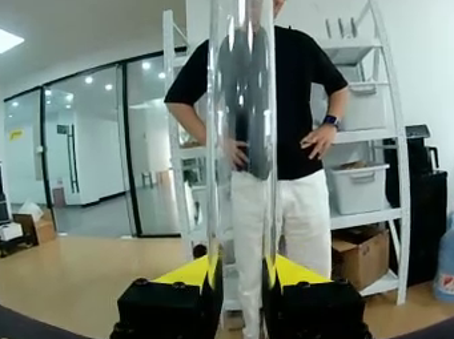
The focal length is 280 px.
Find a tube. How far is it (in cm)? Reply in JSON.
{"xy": [242, 84], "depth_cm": 9.8}
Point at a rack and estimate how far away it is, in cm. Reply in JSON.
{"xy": [364, 55], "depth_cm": 147.8}
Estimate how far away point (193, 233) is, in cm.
134.7
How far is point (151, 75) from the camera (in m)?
3.239
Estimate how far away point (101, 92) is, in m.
3.402
